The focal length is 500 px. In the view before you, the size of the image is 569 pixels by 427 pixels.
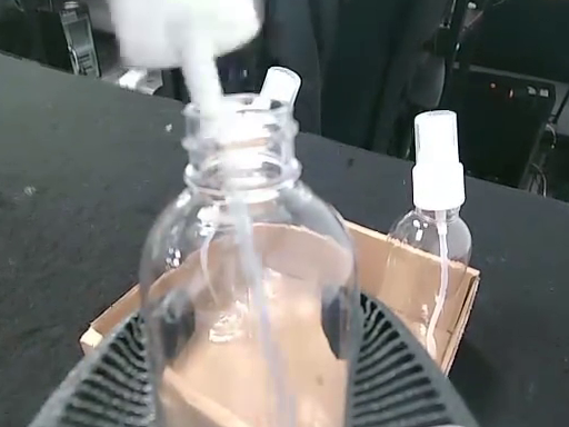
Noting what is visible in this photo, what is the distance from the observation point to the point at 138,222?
0.360 meters

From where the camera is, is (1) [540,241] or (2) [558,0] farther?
(2) [558,0]

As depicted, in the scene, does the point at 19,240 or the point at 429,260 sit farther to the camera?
the point at 19,240

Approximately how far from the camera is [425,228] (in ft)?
0.773

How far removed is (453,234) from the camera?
9.19 inches

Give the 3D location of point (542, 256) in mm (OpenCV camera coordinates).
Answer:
(175, 29, 344)

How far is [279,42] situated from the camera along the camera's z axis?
0.651m

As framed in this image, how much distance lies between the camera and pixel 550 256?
34.4 centimetres

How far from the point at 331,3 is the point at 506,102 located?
869 mm

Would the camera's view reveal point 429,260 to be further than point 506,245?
No

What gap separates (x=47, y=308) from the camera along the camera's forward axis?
0.991 ft

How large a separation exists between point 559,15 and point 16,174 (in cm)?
125.4

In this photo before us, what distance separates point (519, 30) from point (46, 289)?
4.210 ft

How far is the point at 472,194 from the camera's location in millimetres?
393

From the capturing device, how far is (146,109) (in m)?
0.480

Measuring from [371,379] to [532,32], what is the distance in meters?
1.377

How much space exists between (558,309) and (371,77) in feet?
1.600

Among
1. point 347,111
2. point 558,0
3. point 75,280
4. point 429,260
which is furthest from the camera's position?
point 558,0

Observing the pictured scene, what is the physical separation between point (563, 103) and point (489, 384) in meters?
1.276

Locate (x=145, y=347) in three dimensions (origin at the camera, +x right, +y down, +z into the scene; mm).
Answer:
(-29, 28, 104)

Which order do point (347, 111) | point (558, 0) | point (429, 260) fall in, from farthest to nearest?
1. point (558, 0)
2. point (347, 111)
3. point (429, 260)

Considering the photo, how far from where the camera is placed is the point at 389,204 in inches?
15.07

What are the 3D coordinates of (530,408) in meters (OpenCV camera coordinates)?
(0.127, 0.100, 0.262)
